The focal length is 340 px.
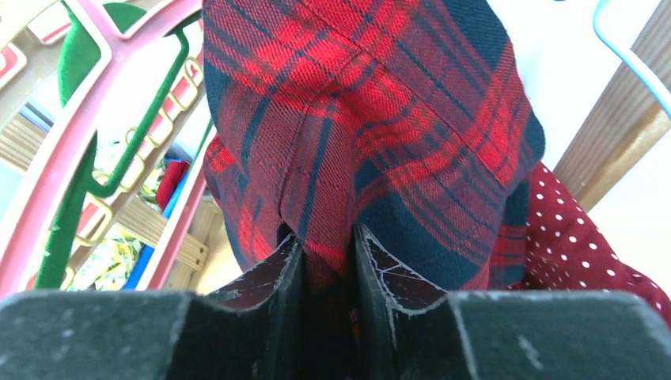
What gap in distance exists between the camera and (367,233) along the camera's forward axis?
0.410 feet

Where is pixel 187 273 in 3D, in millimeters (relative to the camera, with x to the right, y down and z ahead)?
(-268, 151, 625)

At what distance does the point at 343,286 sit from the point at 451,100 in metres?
0.086

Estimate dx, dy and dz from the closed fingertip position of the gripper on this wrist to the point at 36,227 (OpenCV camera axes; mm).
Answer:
(-138, 0, 9)

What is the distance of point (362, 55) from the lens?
11.3 cm

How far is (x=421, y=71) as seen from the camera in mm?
127

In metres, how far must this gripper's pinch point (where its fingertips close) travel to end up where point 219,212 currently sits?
0.598

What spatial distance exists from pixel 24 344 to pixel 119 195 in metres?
0.291

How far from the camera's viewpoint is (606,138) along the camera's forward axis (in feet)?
0.700

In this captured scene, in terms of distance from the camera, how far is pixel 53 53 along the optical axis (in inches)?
8.59

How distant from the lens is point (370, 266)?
0.096 m

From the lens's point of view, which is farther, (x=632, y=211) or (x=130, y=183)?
(x=632, y=211)

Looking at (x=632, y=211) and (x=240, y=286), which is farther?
(x=632, y=211)

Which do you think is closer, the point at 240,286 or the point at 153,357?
the point at 153,357

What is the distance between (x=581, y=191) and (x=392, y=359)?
25.7cm

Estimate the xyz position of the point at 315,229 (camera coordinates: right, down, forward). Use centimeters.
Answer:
(-0.6, 1.2, 11.2)

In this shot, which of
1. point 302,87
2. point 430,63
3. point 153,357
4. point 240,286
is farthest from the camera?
point 430,63

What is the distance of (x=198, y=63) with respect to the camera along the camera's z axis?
0.941 ft

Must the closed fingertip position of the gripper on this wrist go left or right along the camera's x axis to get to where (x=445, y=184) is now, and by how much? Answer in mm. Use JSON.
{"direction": "right", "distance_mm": 49}

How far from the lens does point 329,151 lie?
0.365 ft

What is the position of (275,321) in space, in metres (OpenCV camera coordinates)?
(-0.012, 0.027, 0.070)

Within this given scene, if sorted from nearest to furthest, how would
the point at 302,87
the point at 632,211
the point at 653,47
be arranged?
the point at 302,87 → the point at 653,47 → the point at 632,211

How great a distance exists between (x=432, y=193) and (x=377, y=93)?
0.052 meters

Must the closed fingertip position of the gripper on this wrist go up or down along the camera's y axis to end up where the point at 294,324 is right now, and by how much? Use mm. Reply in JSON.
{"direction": "down", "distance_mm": 21}

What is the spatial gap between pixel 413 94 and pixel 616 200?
0.513 meters

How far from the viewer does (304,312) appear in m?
0.112

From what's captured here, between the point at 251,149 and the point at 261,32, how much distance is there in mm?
37
